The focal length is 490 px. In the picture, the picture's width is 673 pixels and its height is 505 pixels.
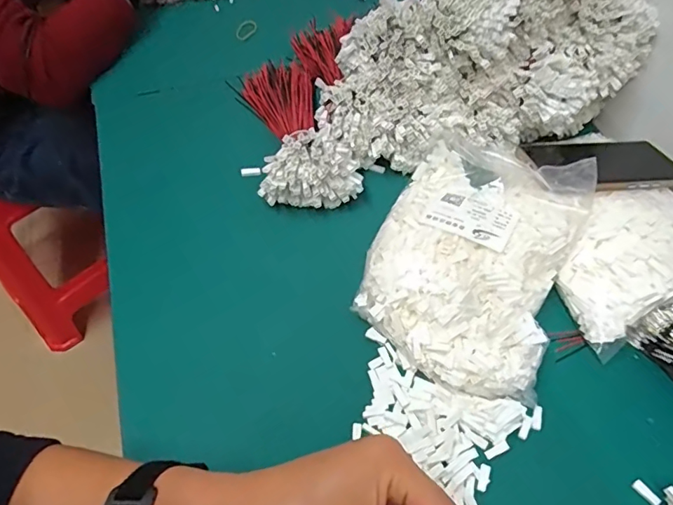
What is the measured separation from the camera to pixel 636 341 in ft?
1.449

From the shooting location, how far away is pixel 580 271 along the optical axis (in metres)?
0.448

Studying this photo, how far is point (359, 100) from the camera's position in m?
0.530

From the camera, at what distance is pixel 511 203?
48.2 centimetres

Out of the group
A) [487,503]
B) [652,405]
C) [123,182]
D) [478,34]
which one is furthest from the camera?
[123,182]

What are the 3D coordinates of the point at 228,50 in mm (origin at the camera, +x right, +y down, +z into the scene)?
(-159, -298, 716)

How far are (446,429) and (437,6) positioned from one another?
1.304ft

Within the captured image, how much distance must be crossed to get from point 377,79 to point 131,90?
13.20 inches

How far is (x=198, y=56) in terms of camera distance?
697 millimetres

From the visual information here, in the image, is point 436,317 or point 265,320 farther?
point 265,320

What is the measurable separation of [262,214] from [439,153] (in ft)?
0.665

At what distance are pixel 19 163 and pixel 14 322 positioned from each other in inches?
30.22

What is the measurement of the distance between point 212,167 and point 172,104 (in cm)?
13.4

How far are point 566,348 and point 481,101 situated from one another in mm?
279

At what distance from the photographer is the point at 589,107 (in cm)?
59.4

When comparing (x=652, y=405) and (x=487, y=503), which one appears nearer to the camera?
(x=487, y=503)

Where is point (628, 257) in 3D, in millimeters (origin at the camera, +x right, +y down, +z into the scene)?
(265, 4, 442)

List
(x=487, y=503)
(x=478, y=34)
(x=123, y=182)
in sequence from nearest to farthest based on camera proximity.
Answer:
(x=487, y=503) → (x=478, y=34) → (x=123, y=182)

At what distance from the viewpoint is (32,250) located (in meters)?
1.394

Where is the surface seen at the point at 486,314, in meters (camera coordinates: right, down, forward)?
(0.131, 0.054, 0.424)

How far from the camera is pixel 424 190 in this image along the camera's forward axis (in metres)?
0.496

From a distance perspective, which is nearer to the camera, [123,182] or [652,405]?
[652,405]

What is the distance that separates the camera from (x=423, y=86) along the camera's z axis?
525mm
